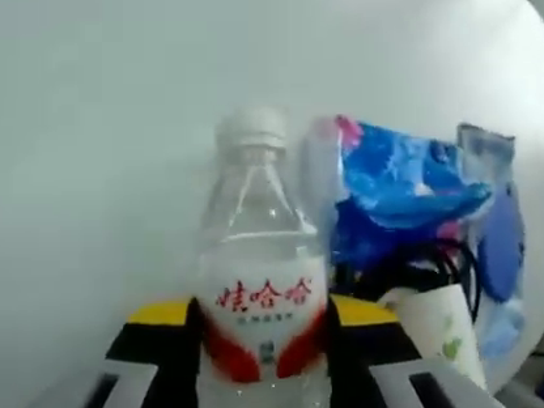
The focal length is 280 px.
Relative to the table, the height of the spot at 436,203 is four centimetres.
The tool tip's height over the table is two centimetres.
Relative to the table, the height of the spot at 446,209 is four centimetres.
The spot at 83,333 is zero centimetres above the table.
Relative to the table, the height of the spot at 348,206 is four centimetres.
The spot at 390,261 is two centimetres above the table.
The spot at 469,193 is four centimetres above the table.
